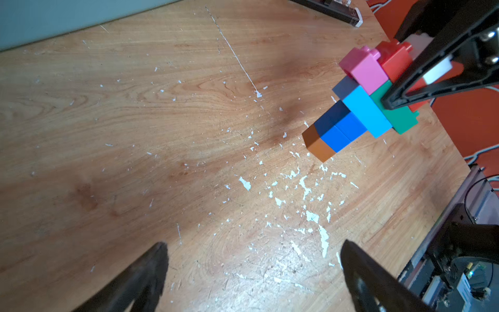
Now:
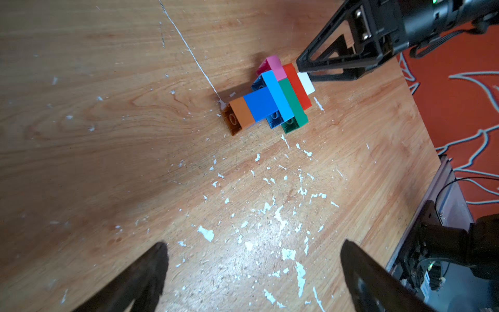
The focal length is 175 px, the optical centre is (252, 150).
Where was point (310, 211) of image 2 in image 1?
[331, 186]
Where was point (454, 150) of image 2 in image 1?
[485, 158]
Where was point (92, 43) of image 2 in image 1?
[177, 49]
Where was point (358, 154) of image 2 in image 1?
[375, 146]
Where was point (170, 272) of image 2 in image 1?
[218, 206]
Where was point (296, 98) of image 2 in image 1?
moved
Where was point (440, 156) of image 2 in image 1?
[470, 165]
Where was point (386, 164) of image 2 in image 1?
[405, 160]
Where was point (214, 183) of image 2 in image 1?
[251, 148]
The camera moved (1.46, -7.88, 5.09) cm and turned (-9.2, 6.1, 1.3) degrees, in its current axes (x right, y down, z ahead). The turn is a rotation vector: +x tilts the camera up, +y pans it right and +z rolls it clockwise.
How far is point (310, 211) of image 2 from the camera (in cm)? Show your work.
In image 1: (331, 186)
Lens distortion: small
Corrected for the turn = (331, 186) rotated by (9.2, -6.1, -1.3) degrees = (309, 155)
Disparity in y = 155 − 211 = -56 px
Pixels from centre = 155 − 150 = 5 px
Depth = (focal length × move down − pixels from centre × move ahead) ÷ disparity = (175 × (-7.88) − 5 × 5.09) ÷ (-56) = (-1379 − 25.45) ÷ (-56) = -1404.45 ÷ (-56) = 25.1 cm
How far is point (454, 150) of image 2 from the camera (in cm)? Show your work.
In image 1: (485, 158)
Lens distortion: small
Corrected for the turn = (485, 158) rotated by (9.2, -6.1, -1.3) degrees = (441, 126)
Disparity in y = 126 − 150 = -24 px
Pixels from centre = 126 − 150 = -24 px
Depth = (focal length × move down − pixels from centre × move ahead) ÷ disparity = (175 × (-7.88) − (-24) × 5.09) ÷ (-24) = (-1379 − (-122.16)) ÷ (-24) = -1256.84 ÷ (-24) = 52.4 cm
